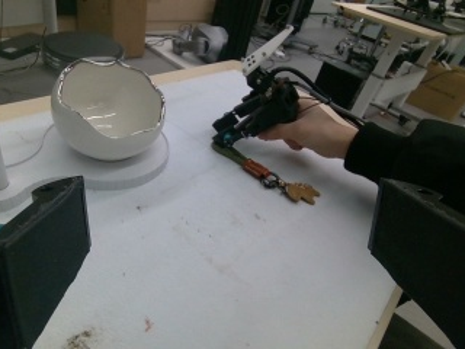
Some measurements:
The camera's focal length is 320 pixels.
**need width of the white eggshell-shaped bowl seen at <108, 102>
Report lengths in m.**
Looks like 0.128 meters.

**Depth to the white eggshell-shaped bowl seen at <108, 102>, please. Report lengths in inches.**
16.8 inches.

